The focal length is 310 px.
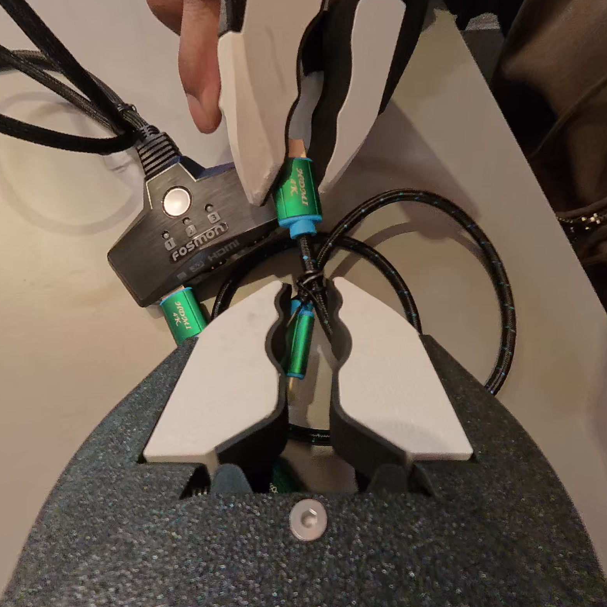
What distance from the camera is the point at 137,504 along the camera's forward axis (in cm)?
5.6

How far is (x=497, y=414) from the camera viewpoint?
6.9cm

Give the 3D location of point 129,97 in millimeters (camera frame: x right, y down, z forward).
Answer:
(-118, -140, 219)

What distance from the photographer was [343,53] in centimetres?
12.7

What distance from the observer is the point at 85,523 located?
5.3 centimetres

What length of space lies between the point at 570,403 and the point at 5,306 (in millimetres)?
318

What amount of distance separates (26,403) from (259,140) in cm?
17.0

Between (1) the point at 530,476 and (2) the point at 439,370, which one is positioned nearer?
(1) the point at 530,476

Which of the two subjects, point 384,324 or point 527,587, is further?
point 384,324

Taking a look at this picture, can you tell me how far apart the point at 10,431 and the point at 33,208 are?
4.92 inches

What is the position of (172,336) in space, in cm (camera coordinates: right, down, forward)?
(-7.1, 1.9, 17.3)

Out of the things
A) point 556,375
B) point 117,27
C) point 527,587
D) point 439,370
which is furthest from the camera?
point 117,27

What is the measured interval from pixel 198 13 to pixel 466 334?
0.20 meters

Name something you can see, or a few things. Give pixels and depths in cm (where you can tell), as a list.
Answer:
- switch box [187, 241]: 15.5 cm
- coiled cable [498, 289]
- table [19, 378]: 16.3 cm

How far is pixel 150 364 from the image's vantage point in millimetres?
169

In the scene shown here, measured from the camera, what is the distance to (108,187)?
0.20 m

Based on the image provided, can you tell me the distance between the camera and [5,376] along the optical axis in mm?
163

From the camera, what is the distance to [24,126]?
144 millimetres
